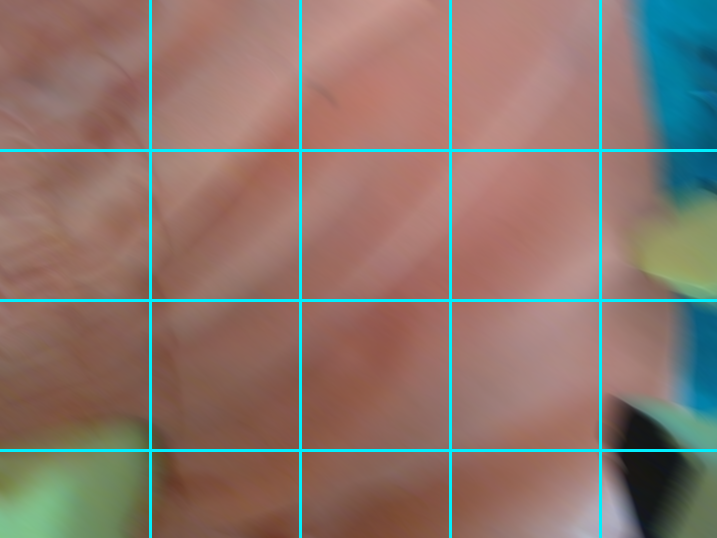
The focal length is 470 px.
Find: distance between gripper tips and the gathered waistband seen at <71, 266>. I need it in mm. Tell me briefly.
It measures 64 mm.
